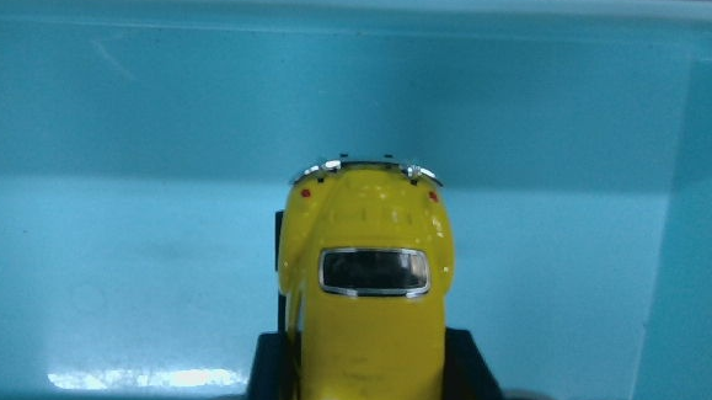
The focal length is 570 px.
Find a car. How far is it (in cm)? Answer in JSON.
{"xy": [365, 254], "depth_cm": 13.3}
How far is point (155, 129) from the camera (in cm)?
21.5
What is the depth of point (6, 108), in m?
0.21
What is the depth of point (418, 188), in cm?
14.7
